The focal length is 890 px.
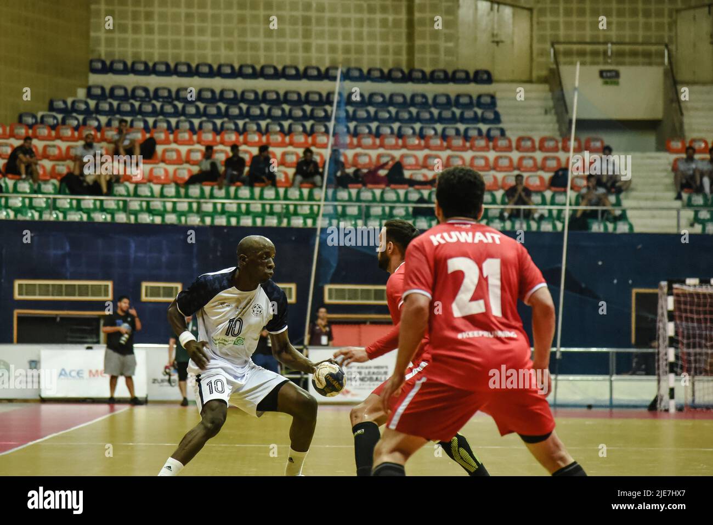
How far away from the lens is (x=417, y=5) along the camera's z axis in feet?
91.5

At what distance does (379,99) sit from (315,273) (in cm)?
518

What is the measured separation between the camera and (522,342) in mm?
4559

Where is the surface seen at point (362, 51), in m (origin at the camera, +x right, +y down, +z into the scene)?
(0.18, -6.77, 28.42)

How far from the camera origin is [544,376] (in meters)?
5.12

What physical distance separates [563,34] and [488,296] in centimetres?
2584

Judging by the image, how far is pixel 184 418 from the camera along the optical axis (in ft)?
44.8

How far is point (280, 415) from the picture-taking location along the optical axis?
14898 mm

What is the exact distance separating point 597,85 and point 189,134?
1249 cm

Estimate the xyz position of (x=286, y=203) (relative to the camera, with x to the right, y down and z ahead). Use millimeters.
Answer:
(-1468, -1234, 18469)

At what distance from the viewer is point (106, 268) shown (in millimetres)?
19141

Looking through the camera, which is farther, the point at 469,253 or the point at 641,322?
the point at 641,322

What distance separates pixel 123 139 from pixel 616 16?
1627 cm

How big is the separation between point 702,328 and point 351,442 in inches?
400

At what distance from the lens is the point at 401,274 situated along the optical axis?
20.1 feet

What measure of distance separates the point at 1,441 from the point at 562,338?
11.9 metres

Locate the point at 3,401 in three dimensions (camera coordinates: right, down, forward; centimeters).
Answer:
(-675, 265, 1695)

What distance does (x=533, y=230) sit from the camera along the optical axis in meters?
19.0

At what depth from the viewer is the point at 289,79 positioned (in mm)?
27266

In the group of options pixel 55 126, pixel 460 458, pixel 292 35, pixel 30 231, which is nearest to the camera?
pixel 460 458

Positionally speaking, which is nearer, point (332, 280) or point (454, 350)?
point (454, 350)
